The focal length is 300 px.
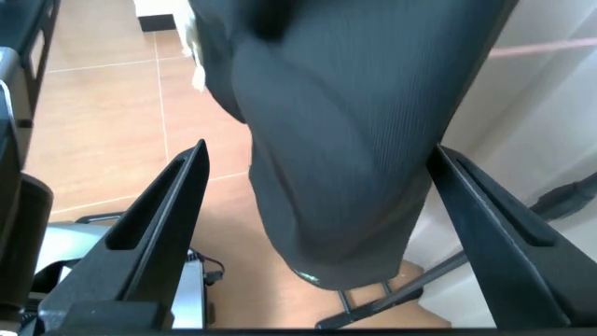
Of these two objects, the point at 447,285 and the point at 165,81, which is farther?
the point at 165,81

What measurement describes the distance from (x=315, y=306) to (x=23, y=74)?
36.68 inches

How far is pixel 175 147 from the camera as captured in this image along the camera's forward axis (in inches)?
48.91

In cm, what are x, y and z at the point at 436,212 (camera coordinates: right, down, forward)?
(41.9, 12.6, 91.0)

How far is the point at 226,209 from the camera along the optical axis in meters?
1.126

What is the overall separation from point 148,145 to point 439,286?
1198 millimetres

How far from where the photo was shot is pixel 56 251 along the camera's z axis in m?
0.771

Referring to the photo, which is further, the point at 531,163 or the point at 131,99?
the point at 131,99

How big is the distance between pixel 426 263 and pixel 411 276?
7.0cm

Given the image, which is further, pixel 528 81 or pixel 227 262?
pixel 227 262

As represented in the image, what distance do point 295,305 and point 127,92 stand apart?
46.28 inches

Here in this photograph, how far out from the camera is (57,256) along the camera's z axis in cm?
76.9

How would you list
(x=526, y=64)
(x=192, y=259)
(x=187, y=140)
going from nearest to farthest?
(x=526, y=64), (x=192, y=259), (x=187, y=140)

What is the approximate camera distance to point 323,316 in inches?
38.31

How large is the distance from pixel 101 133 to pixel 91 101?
0.646ft

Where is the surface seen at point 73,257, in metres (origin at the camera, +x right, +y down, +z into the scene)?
(-0.583, 0.224, 0.774)

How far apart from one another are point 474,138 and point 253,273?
2.538 feet

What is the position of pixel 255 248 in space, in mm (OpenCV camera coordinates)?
(-149, 275, 1064)

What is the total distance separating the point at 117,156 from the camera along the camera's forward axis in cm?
118.9

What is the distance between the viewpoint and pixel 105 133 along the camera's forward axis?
1.239m

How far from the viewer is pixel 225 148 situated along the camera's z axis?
1268 millimetres

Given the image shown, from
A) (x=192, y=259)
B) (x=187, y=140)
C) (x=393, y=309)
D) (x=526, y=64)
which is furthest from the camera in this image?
(x=187, y=140)

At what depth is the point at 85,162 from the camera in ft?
3.805
